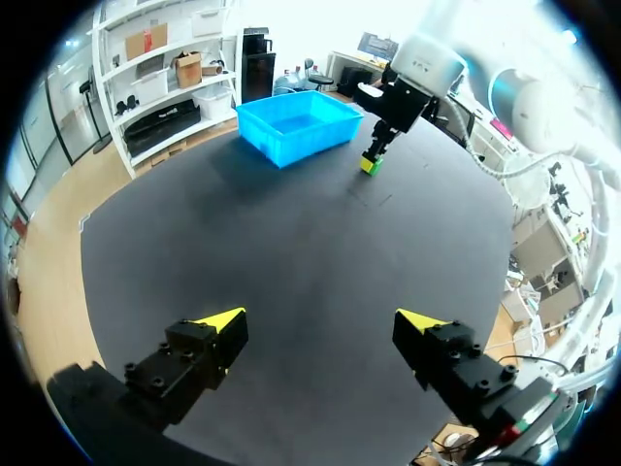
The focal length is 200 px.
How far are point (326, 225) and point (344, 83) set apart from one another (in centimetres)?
288.5

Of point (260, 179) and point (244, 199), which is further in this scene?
point (260, 179)

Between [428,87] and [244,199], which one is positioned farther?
[244,199]

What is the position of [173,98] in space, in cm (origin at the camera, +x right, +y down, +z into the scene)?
(-134.5, -127.5, 117.3)

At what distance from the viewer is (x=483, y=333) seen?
0.24 m

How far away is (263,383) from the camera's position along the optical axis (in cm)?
17.4

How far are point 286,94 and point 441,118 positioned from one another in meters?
1.75

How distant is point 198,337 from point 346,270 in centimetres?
21.9

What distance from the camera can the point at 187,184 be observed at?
0.30 metres

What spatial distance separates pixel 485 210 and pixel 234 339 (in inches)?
24.55

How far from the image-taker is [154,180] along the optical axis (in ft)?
0.95

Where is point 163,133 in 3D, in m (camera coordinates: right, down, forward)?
(-1.269, -0.844, 1.131)

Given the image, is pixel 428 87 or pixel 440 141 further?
pixel 440 141

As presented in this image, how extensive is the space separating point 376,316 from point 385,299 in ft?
0.09

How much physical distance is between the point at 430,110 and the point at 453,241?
5.833ft

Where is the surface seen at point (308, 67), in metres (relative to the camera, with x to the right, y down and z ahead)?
(-0.135, -1.948, 1.739)

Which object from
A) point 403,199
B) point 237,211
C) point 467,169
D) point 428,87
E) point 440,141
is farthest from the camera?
point 440,141

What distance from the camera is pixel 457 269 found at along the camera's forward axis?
11.82 inches

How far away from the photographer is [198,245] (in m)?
0.24

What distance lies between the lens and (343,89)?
7.577 feet

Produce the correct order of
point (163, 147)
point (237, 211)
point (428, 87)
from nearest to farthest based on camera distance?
point (428, 87) → point (237, 211) → point (163, 147)

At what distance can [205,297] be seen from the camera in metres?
0.21

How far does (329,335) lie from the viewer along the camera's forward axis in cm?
21.7
